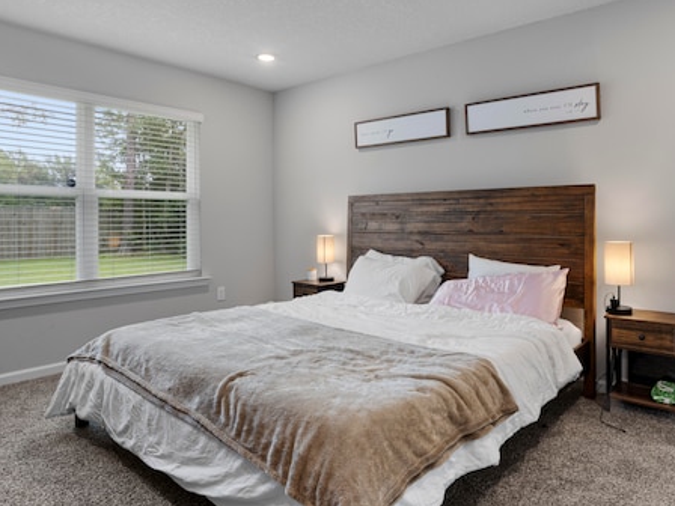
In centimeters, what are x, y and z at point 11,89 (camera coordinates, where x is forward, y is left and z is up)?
(360, 232, 118)

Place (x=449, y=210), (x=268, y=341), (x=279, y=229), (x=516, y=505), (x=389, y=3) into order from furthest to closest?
(x=279, y=229) → (x=449, y=210) → (x=389, y=3) → (x=268, y=341) → (x=516, y=505)

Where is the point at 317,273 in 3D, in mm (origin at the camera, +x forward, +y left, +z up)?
(4814, 187, -199)

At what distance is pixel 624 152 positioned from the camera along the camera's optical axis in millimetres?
2885

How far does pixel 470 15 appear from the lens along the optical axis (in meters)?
3.16

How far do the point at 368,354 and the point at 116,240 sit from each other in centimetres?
290

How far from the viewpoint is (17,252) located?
3733 millimetres

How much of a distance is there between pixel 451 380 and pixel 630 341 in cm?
147

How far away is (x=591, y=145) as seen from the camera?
3.02m

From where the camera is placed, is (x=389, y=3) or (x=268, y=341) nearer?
(x=268, y=341)

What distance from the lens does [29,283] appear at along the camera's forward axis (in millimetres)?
3796

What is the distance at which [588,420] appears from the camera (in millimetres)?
2676

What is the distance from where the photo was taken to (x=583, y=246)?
9.80ft

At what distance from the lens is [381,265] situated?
385 centimetres

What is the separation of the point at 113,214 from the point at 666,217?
4.17 metres

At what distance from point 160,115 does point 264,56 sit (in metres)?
1.09

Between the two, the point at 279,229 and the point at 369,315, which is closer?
the point at 369,315

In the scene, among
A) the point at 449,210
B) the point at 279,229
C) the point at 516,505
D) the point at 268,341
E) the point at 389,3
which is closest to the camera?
the point at 516,505

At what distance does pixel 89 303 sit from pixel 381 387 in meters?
3.17

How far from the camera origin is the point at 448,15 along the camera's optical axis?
3171mm

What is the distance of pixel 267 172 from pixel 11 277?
2.44 m

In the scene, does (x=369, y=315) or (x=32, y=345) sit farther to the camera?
(x=32, y=345)

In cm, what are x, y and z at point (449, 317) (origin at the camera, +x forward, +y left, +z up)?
(291, -70, -40)
